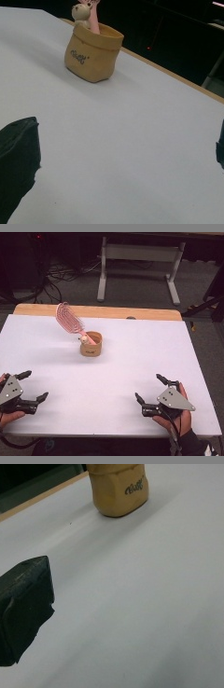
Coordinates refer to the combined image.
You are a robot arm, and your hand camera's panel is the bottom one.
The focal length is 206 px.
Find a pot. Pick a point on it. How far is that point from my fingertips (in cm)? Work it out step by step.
Where the fingertips would meet: pixel (146, 578), depth: about 11.2 cm
Pot: pixel (117, 487), depth: about 26.1 cm
Ahead = object depth - fingertip depth = 26.1 - 11.2 = 14.9 cm
Right of the fingertips: about -2.4 cm
Down from the fingertips: about -11.4 cm
Total distance = sqrt(ahead^2 + right^2 + down^2) = sqrt(14.9^2 + (-2.4)^2 + (-11.4)^2) = 18.9 cm
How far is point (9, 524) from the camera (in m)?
0.357
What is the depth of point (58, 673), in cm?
14.6
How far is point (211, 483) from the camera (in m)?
0.316
